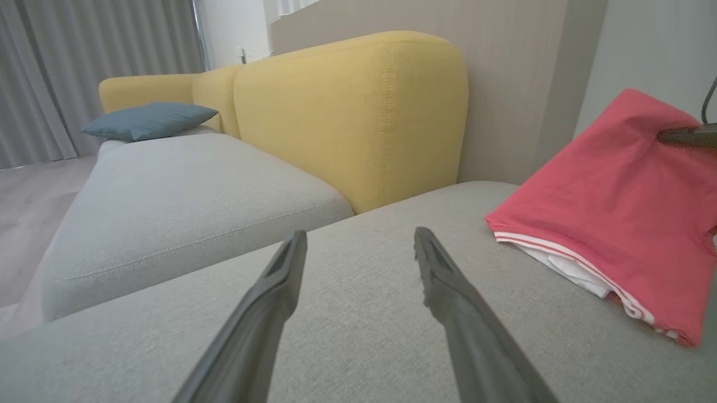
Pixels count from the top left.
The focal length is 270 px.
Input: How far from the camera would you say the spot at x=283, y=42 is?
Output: 1.435 m
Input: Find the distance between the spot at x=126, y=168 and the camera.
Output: 0.769 m
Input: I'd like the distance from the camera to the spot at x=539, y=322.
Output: 0.232 m
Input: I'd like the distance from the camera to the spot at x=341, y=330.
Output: 0.227 m
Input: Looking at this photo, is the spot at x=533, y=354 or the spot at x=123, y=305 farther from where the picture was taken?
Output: the spot at x=123, y=305
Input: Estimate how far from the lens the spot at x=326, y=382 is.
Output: 0.187 m
